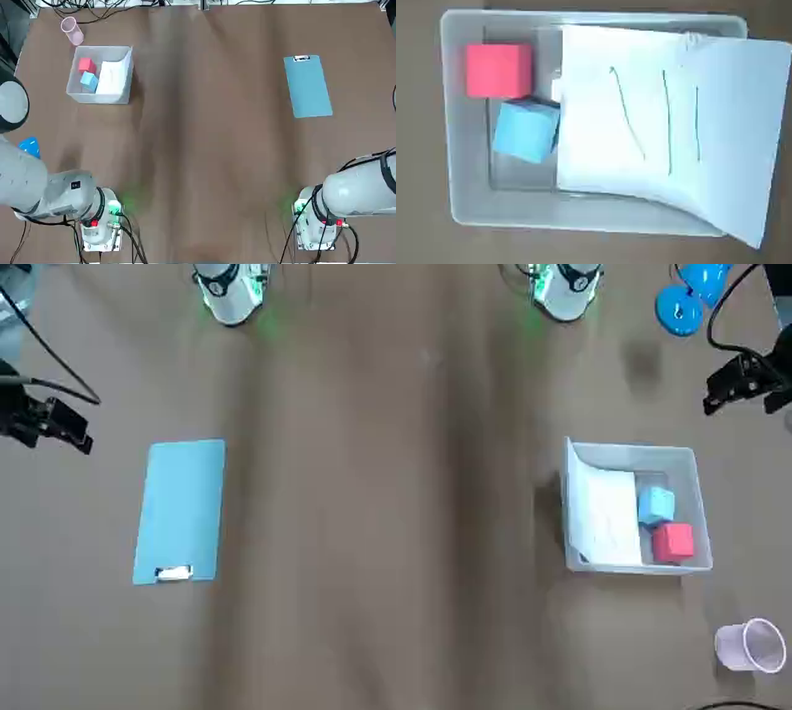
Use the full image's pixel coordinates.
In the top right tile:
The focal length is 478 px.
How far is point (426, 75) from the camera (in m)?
0.616
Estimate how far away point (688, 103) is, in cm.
60.7
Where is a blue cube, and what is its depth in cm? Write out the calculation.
Pixel: (525, 130)
Endpoints: (521, 160), (532, 98)
Size in the image = √((532 − 521)² + (160 − 98)²) = 63 px
Actual size ≈ 7.9 cm
Distance = focal length × actual size / size in the image = 478 × 7.9 / 63 = 59.9 cm
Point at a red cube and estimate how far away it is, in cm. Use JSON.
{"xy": [499, 70], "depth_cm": 54.6}
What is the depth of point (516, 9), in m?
0.594
